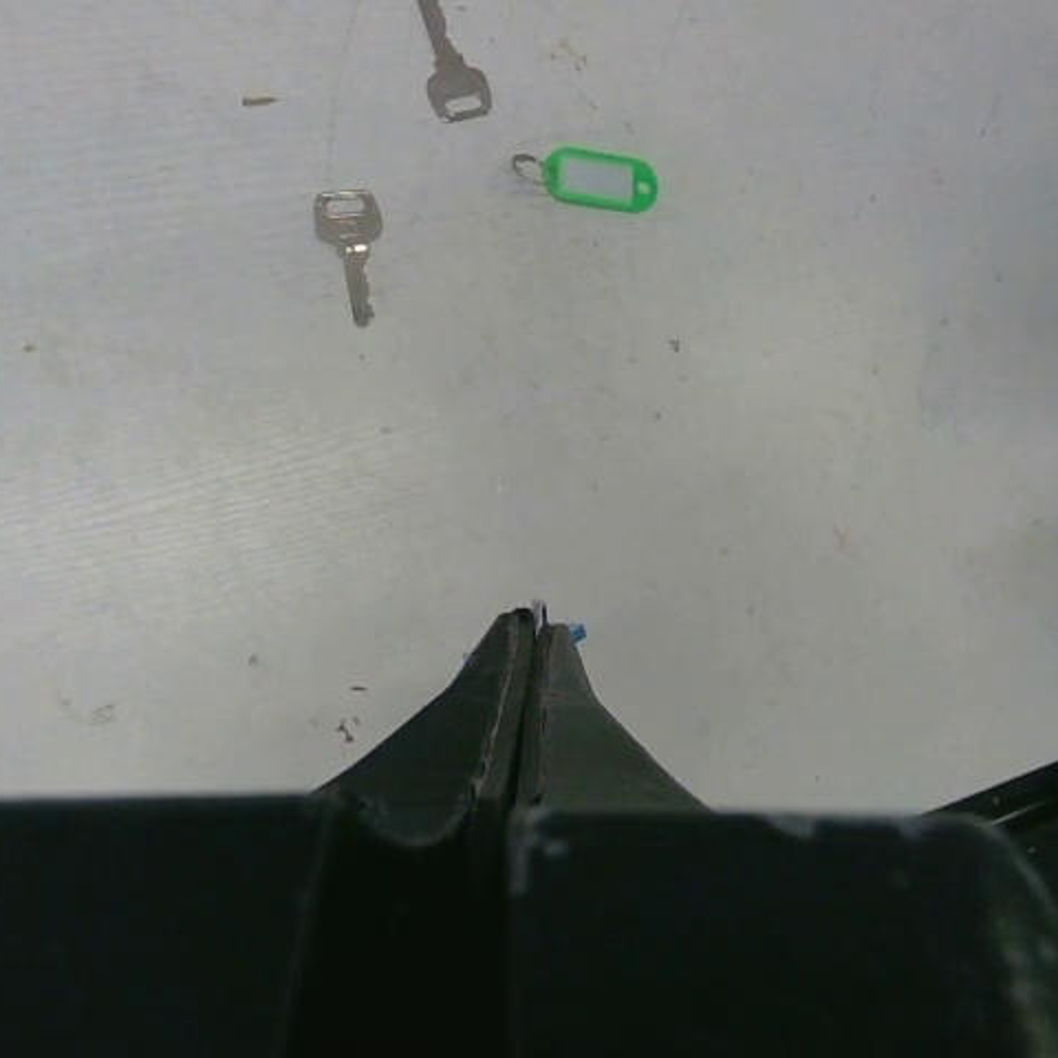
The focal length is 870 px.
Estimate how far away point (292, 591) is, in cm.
31.7
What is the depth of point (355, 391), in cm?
32.6
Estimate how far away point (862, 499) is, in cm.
37.5
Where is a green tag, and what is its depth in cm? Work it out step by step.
Pixel: (580, 177)
Endpoints: (544, 171), (657, 187)
Span in pixels = √((657 - 544)² + (187 - 171)²) = 114 px
Physical span ≈ 4.8 cm
Distance from the camera = focal length × physical span / span in pixels = 870 × 4.8 / 114 = 36.6 cm
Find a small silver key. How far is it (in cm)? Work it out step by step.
Pixel: (344, 214)
Endpoints: (345, 189), (360, 327)
Span in pixels = √((360 - 345)² + (327 - 189)²) = 139 px
Physical span ≈ 5.4 cm
Distance from the camera = focal length × physical span / span in pixels = 870 × 5.4 / 139 = 33.8 cm
